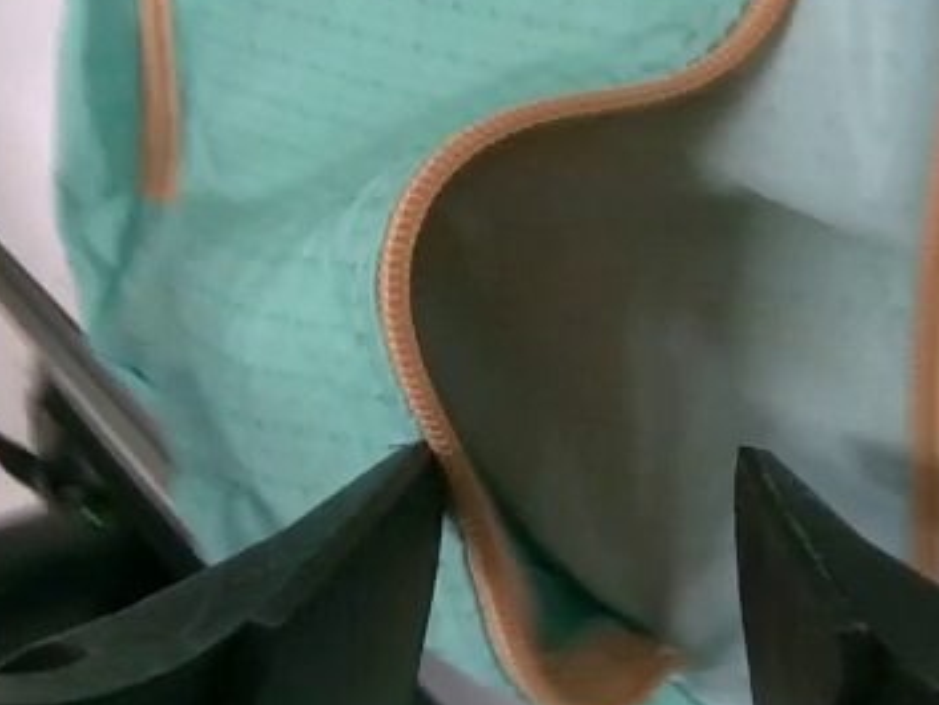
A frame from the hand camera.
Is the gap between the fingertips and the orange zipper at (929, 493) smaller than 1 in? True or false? false
